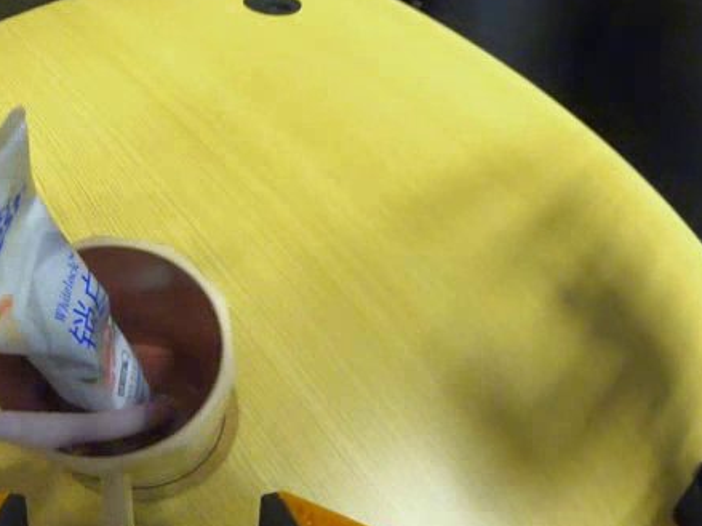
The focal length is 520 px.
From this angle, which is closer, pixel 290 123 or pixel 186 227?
pixel 186 227

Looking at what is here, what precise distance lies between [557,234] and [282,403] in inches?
9.54

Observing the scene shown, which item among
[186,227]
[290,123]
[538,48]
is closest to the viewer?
[186,227]

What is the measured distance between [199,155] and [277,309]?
128mm

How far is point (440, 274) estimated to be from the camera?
0.306 metres

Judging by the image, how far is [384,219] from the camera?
31.7 cm

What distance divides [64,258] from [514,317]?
0.261m

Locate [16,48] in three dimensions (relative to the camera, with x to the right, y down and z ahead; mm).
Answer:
(-265, -220, 335)

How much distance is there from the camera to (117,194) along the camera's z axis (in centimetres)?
28.0

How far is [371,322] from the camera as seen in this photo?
0.276m

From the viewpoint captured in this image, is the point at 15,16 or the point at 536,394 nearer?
the point at 536,394

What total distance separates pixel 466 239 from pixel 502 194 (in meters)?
0.063

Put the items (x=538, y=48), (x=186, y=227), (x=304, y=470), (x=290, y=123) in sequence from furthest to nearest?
(x=538, y=48) → (x=290, y=123) → (x=186, y=227) → (x=304, y=470)

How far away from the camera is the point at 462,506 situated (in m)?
0.236

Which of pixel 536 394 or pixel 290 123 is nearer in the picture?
pixel 536 394

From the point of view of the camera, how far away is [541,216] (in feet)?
1.187

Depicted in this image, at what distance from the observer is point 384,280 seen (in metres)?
0.293

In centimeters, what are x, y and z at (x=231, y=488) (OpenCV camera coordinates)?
(-4.7, 11.6, 20.9)

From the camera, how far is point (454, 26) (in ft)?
2.318

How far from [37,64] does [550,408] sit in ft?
1.514

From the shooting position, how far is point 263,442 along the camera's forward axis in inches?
8.89

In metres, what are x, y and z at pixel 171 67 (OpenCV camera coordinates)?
(-0.127, -0.175, 0.355)

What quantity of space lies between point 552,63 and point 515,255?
1.711ft
